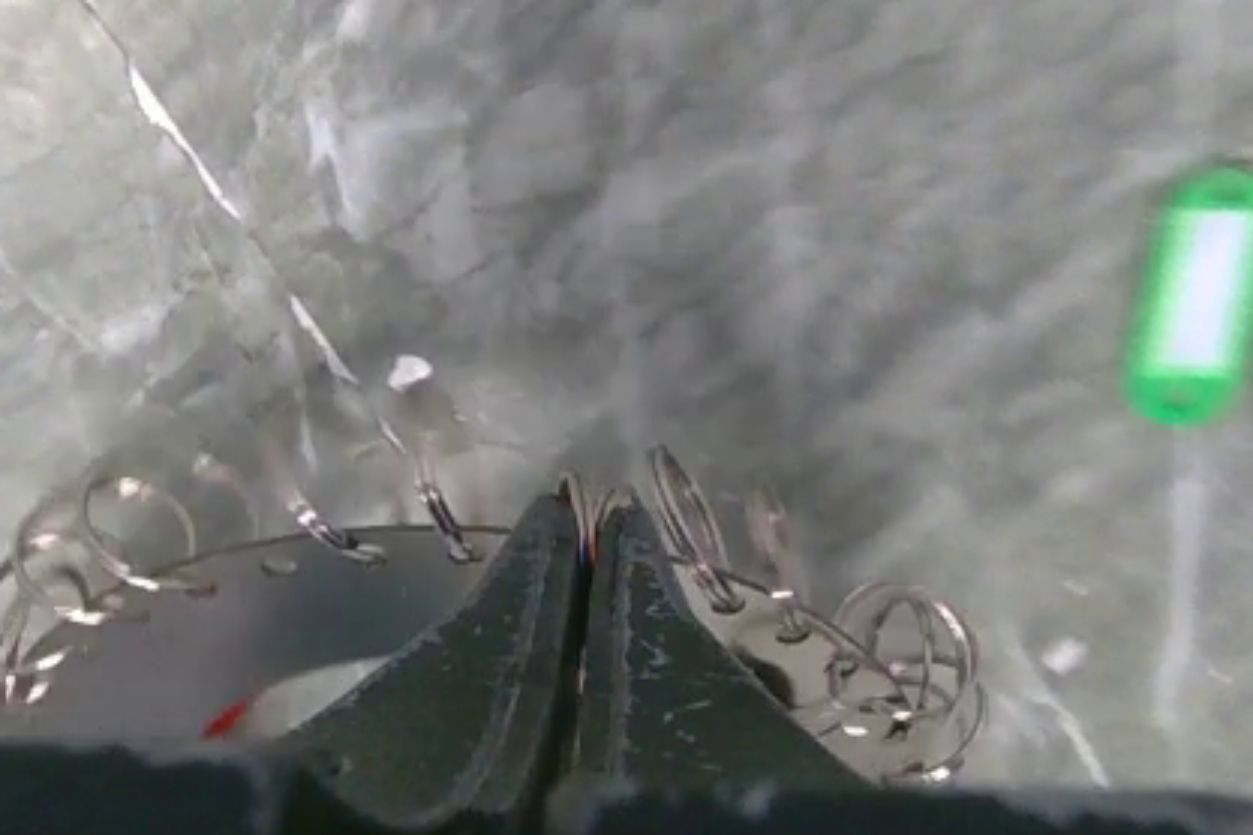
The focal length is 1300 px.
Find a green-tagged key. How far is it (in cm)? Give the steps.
Pixel: (1209, 277)
Edges: (1179, 425), (1231, 166)
Size in the image = √((1231 − 1179)² + (425 − 166)²) = 264 px
Real size ≈ 4.9 cm
Depth = focal length × real size ÷ size in the image = 1300 × 4.9 ÷ 264 = 24.1 cm
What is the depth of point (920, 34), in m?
0.208
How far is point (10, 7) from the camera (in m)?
0.181
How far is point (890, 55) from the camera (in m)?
0.209
